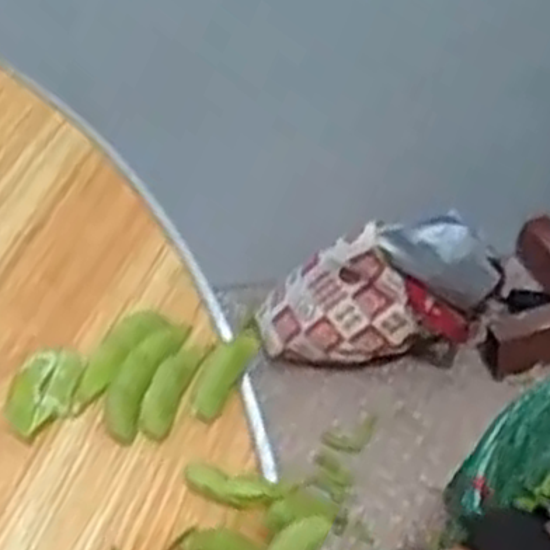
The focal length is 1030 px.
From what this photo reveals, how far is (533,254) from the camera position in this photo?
4.922ft

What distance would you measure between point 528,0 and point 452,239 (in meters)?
0.474

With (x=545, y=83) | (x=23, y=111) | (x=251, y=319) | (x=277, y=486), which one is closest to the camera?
(x=277, y=486)

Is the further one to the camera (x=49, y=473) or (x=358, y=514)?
(x=358, y=514)

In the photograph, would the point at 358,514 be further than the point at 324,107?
No

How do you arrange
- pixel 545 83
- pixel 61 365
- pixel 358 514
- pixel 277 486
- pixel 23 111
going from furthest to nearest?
1. pixel 545 83
2. pixel 358 514
3. pixel 23 111
4. pixel 61 365
5. pixel 277 486

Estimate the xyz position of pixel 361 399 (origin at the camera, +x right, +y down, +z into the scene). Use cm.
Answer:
(11.9, 17.1, 141.1)

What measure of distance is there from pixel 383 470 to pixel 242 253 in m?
0.993

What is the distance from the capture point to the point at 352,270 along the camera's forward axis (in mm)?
1316

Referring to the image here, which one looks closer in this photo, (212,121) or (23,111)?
(23,111)

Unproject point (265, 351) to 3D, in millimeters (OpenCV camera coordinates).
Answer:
(-12, 105, 1410)

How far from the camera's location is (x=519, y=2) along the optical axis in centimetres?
152.2

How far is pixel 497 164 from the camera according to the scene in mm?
1878

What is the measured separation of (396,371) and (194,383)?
1024 mm

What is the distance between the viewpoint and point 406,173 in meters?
1.971

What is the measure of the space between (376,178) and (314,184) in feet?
0.445

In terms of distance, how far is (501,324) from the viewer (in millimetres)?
1373

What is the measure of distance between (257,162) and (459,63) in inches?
19.76

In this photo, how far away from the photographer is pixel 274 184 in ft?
6.884

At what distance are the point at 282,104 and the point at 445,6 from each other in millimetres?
425

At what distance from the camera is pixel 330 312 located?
134.2 cm

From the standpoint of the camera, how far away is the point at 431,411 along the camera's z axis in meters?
1.360

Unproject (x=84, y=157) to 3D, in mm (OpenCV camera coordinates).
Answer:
(-98, -61, 535)
